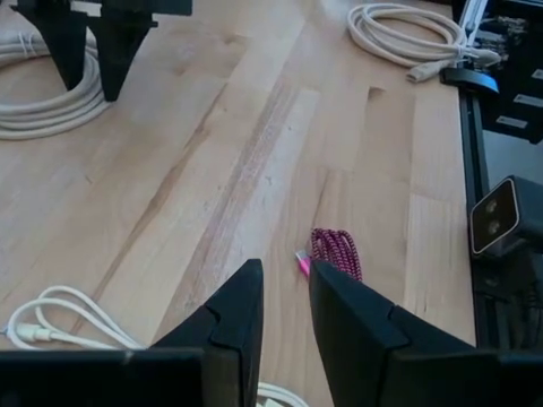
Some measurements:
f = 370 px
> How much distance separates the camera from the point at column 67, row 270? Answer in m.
Around 0.226 m.
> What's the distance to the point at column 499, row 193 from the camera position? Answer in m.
It's roughly 0.255 m from the lens.
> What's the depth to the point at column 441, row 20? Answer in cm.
Looks like 47.6 cm.
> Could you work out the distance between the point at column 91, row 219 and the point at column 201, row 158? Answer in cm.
About 9.9 cm.
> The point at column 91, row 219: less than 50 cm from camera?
Yes.
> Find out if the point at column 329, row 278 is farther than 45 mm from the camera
Yes.
